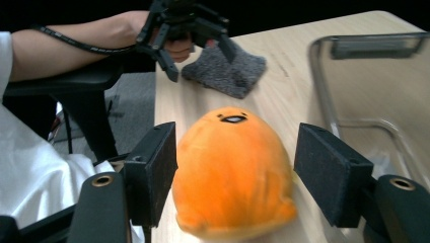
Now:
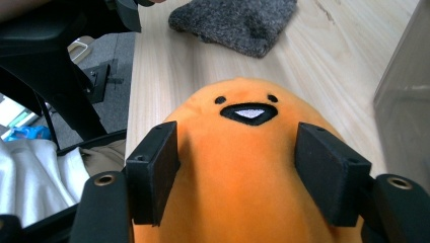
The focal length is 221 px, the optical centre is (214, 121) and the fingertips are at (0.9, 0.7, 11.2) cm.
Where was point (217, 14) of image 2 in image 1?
[214, 71]
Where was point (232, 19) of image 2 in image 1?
[224, 74]
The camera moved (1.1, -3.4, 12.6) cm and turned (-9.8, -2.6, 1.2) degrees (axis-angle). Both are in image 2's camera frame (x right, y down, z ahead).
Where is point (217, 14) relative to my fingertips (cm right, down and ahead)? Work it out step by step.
In image 1: (214, 71)
Lens distortion: small
Without the rotation = (214, 71) rotated by (9.8, 2.6, -1.2) degrees = (223, 29)
Disparity in y = 29 - 14 = 15 px
Pixels from centre = 29 - 121 = -92 px
Depth = (focal length × move down - pixels from centre × move ahead) / disparity = (221 × (-3.4) - (-92) × 12.6) / 15 = (-751.4 - (-1159.2)) / 15 = 407.8 / 15 = 27.2 cm
Right of the camera = (x - centre x) × depth / focal length = (217 - 214) × 27.2 / 221 = 0.4 cm
Down from the camera = (y - centre y) × depth / focal length = (14 - 121) × 27.2 / 221 = -13.2 cm
From the fingertips = (right, down, depth) - fingertips = (0.4, -13.2, 27.2) - (0.9, 0.7, 11.2) = (-0.5, -13.9, 16.0) cm
Between the fingers? no
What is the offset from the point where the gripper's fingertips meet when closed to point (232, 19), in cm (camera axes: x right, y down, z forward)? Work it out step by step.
In image 1: (224, 74)
Lens distortion: small, but the shift is too small to rely on once the turn is undone
Depth ≈ 25.9 cm
Right of the camera = (x - centre x) × depth / focal length = (232 - 214) × 25.9 / 221 = 2.1 cm
Down from the camera = (y - centre y) × depth / focal length = (19 - 121) × 25.9 / 221 = -12.0 cm
From the fingertips = (right, down, depth) - fingertips = (2.1, -12.0, 25.9) - (0.9, 0.7, 11.2) = (1.2, -12.7, 14.7) cm
Between the fingers? no
